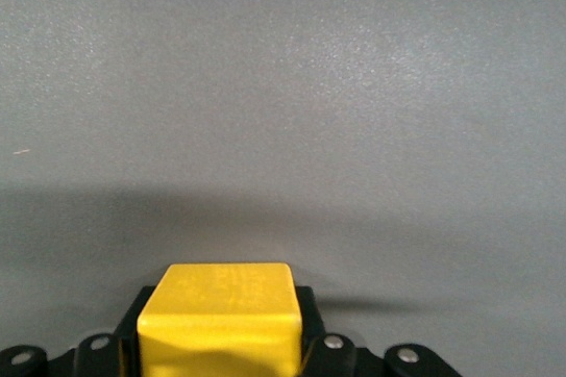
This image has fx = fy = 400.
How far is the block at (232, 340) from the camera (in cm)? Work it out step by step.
Actual size ≈ 4.8 cm
Endpoints: (139, 340), (301, 340)
Size in pixels = 301 - 139 = 162 px
Distance = focal length * actual size / size in pixels = 400 * 4.8 / 162 = 11.9 cm
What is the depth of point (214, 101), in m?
0.160
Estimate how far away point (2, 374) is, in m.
0.101
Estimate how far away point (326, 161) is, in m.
0.162
